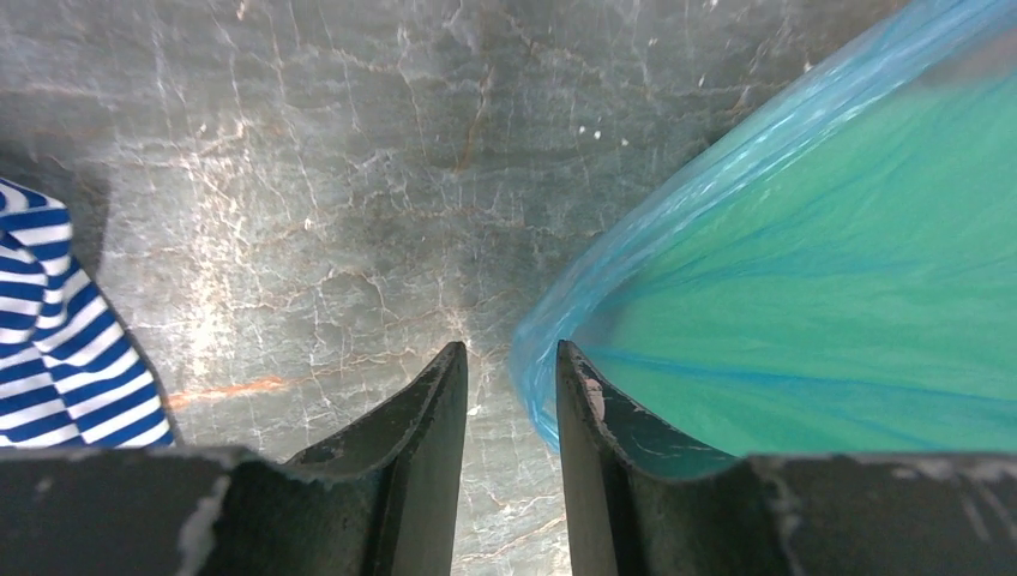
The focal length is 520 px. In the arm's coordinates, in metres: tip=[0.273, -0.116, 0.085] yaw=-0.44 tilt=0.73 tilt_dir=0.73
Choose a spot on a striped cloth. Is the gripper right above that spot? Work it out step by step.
Striped cloth: at (79, 393)
Going straight down, the gripper lands at: (454, 298)
Gap right in the picture ≈ -0.130 m
Gap up in the picture ≈ -0.019 m
Picture right, in the arm's axes = (cos(yaw), sin(yaw)) = (cos(-0.44), sin(-0.44)) = (0.905, -0.426)
Picture up, in the arm's axes = (-sin(yaw), cos(yaw)) = (0.426, 0.905)
Move = gap right · picture right + gap up · picture up = -0.130 · (0.905, -0.426) + (-0.019) · (0.426, 0.905) = (-0.126, 0.038) m
Goal = tip + move = (0.273, -0.116) + (-0.126, 0.038) = (0.147, -0.078) m
Length of the move = √((-0.126)² + 0.038²) = 0.132 m
Lined up (within 0.02 m)? 0.132 ≥ 0.02, so no
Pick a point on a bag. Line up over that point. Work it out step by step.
Bag: at (789, 305)
Going straight down, the gripper lands at: (454, 298)
Gap right in the picture ≈ 0.155 m
Gap up in the picture ≈ -0.011 m
Picture right, in the arm's axes = (cos(yaw), sin(yaw)) = (cos(-0.44), sin(-0.44)) = (0.905, -0.426)
Picture up, in the arm's axes = (-sin(yaw), cos(yaw)) = (0.426, 0.905)
Move = gap right · picture right + gap up · picture up = 0.155 · (0.905, -0.426) + (-0.011) · (0.426, 0.905) = (0.136, -0.076) m
Goal = tip + move = (0.273, -0.116) + (0.136, -0.076) = (0.409, -0.192) m
Length of the move = √(0.136² + (-0.076)²) = 0.156 m
Lined up to begin with (within 0.02 m)? 0.156 ≥ 0.02, so no
